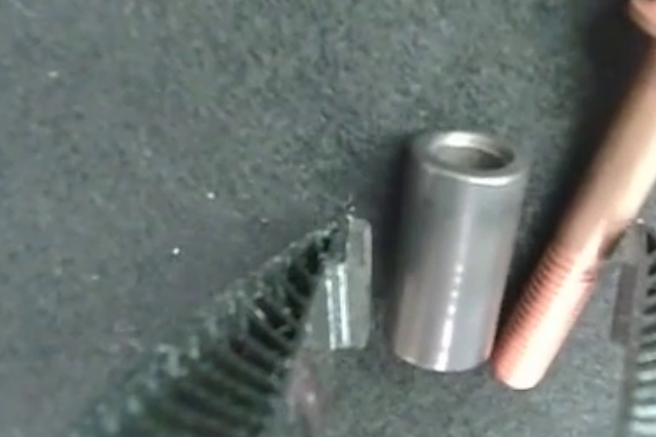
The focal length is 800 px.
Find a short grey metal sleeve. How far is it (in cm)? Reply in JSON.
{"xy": [459, 251], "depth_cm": 12.8}
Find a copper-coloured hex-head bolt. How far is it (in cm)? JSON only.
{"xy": [637, 177], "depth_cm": 12.9}
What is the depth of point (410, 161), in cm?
13.2
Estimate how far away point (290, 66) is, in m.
0.133
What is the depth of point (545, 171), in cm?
13.9
